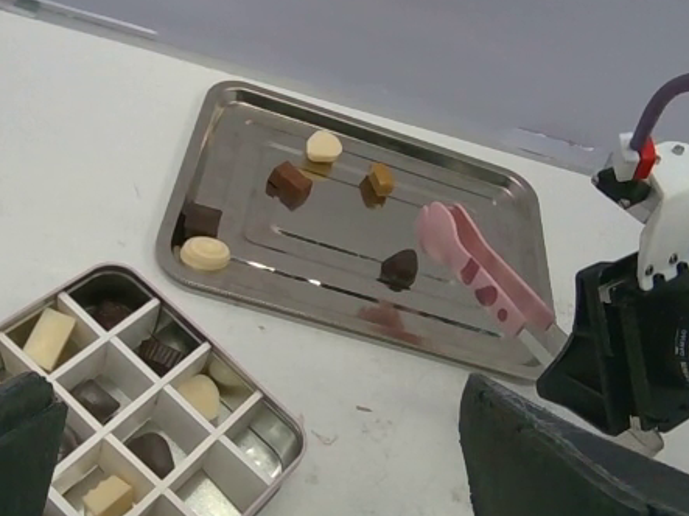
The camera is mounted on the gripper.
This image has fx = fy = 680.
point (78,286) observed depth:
16.4 in
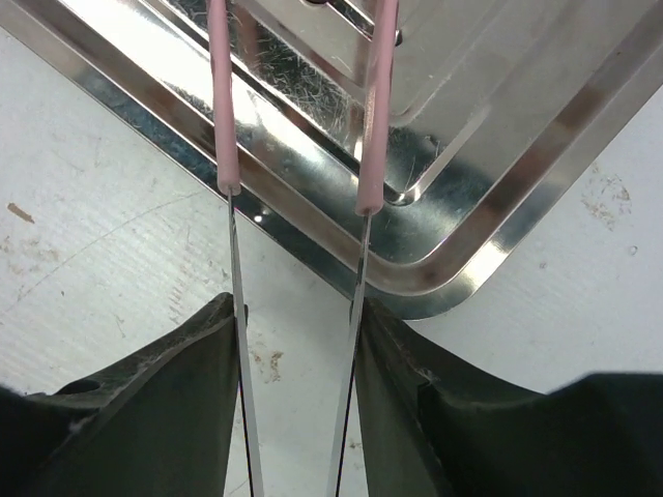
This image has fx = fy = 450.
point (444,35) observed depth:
7.0 in
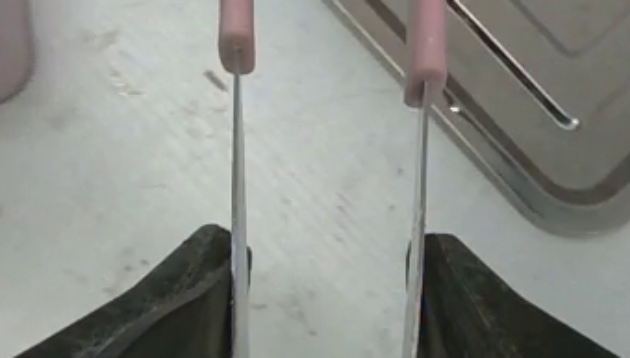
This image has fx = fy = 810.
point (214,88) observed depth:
14.1 in
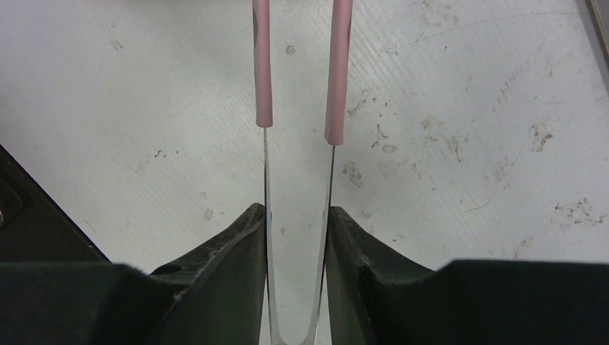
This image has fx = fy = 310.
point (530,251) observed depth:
9.6 in
